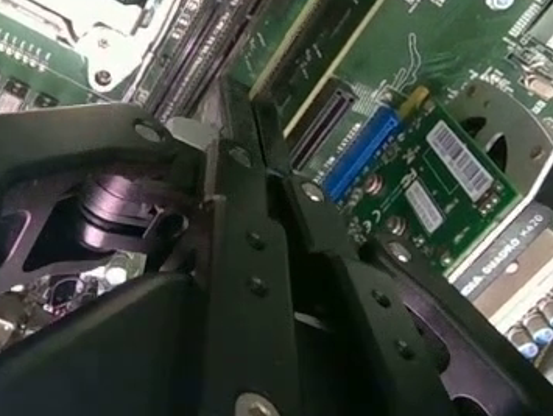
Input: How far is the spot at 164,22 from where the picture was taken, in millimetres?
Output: 181
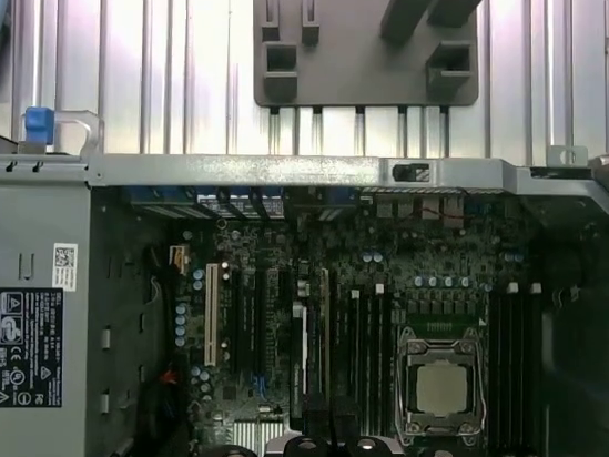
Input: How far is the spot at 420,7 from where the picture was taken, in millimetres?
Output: 362
